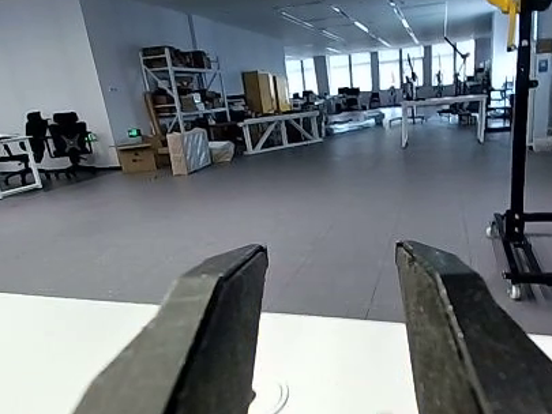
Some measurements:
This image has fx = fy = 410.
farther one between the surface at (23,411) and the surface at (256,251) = surface at (23,411)
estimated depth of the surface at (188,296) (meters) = 0.07
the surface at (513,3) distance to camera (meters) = 1.76
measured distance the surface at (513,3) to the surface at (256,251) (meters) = 2.16
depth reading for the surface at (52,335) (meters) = 0.51
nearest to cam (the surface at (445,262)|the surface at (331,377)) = surface at (445,262)
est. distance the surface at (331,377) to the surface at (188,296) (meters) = 0.32
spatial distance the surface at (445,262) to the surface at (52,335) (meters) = 0.54
